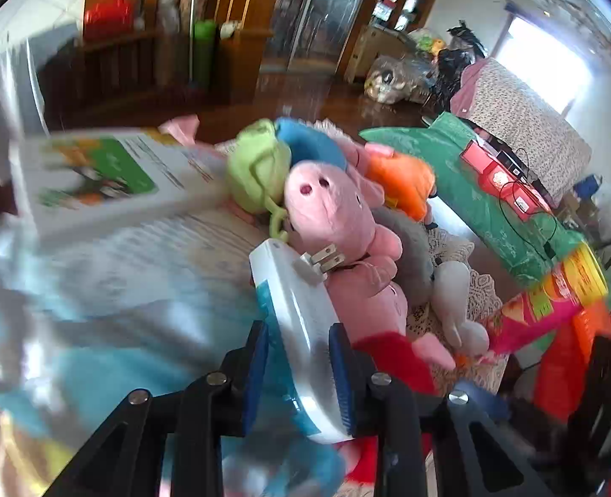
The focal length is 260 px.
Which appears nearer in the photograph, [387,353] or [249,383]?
[249,383]

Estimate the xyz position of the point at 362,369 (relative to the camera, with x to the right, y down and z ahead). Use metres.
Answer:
(0.020, 0.041, 0.081)

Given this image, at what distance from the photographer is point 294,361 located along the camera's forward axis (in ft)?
0.331

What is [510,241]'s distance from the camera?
0.601m

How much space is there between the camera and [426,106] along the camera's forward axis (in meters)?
2.804

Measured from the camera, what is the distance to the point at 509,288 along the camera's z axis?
1.280ft

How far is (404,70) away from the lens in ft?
7.648

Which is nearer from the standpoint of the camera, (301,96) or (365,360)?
(365,360)

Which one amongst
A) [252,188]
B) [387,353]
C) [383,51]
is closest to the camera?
[387,353]

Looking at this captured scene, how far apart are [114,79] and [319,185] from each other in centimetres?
195.4

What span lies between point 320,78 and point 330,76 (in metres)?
0.296

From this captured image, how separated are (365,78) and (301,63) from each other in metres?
0.783

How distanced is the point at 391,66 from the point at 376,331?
10.194 ft

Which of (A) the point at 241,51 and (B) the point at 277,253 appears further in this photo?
(A) the point at 241,51

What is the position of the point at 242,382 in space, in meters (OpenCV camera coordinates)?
(-0.019, 0.040, 0.069)

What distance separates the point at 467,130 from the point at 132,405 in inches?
57.05

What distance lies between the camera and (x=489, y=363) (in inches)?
10.48

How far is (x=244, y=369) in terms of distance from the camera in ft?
0.244

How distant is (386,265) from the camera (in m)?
0.209

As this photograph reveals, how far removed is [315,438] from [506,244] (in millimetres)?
756

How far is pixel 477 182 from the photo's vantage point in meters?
0.764

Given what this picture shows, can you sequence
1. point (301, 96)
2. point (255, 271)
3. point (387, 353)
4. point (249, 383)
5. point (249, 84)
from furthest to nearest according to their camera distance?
1. point (301, 96)
2. point (249, 84)
3. point (387, 353)
4. point (255, 271)
5. point (249, 383)

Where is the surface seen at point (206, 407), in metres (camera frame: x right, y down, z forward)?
(-0.026, 0.042, 0.057)
